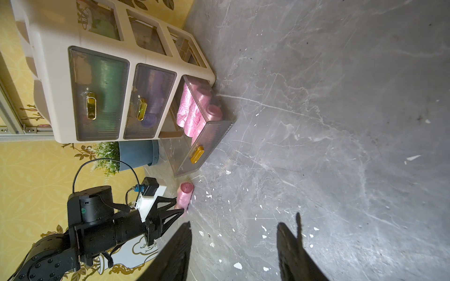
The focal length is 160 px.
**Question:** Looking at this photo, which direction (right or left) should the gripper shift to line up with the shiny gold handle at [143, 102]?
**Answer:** left

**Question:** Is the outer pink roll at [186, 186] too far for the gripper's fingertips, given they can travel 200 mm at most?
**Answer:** yes

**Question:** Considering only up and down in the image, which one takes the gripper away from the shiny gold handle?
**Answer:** down

